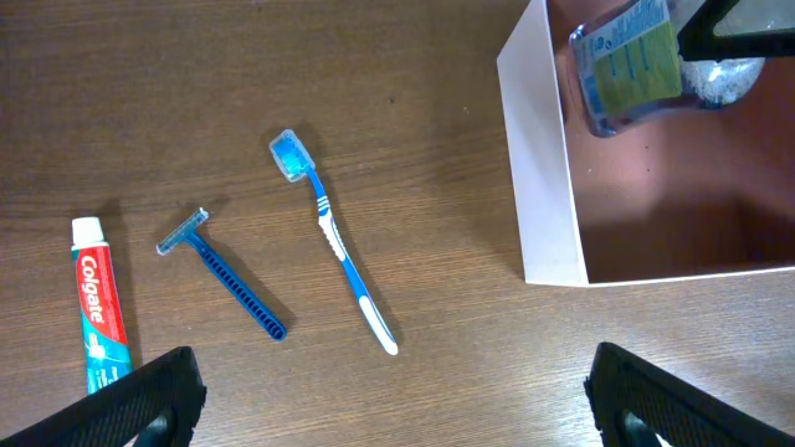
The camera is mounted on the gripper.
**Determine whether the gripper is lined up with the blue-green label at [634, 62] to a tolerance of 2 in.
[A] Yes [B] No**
[B]

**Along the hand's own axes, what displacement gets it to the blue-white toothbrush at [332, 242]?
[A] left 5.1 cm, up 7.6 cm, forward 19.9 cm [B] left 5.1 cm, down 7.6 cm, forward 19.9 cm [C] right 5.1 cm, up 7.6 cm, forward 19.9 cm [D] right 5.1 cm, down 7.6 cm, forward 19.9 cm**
[B]

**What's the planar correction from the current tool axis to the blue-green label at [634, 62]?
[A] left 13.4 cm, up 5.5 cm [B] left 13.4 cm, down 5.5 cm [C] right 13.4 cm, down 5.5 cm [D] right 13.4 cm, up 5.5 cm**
[D]

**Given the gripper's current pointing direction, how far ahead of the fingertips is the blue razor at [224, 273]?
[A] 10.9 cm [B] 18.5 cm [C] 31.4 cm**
[B]

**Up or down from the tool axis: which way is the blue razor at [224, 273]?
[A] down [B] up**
[A]

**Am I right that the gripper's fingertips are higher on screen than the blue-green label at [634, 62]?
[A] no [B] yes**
[A]

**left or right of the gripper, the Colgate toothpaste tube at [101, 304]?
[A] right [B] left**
[B]

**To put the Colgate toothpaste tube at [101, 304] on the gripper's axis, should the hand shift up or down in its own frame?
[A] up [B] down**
[B]

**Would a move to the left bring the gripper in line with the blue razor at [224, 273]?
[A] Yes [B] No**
[A]

